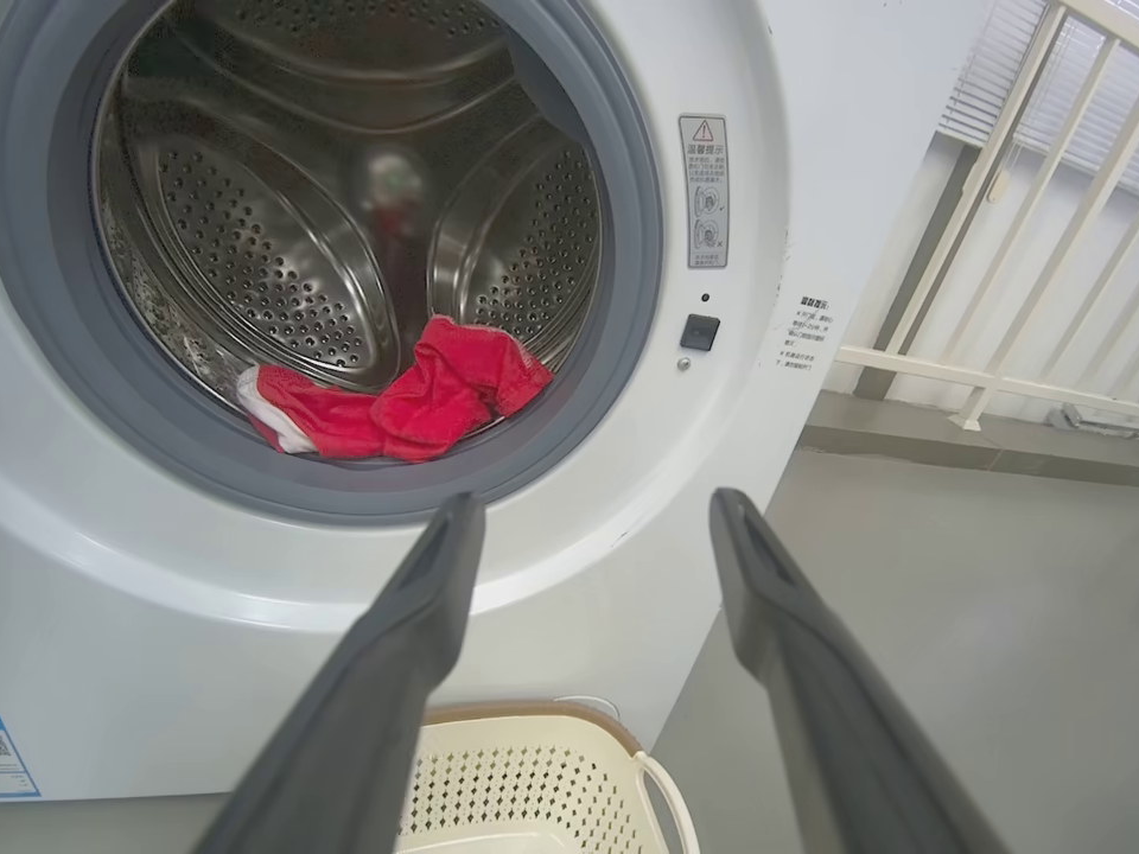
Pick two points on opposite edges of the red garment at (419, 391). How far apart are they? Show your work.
Actual size ≈ 18.6 cm
Edge pixels: (264, 436), (535, 358)
Apparent size = √((535 − 264)² + (436 − 358)²) = 282 px
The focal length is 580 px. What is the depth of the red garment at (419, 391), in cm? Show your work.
Distance = focal length × actual size ÷ apparent size = 580 × 18.6 ÷ 282 = 38.3 cm
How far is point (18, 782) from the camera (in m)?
0.396
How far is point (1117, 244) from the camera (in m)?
1.279
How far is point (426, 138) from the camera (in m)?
0.509
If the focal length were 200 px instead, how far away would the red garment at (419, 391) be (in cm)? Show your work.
Distance = focal length × actual size ÷ apparent size = 200 × 18.6 ÷ 282 = 13.2 cm
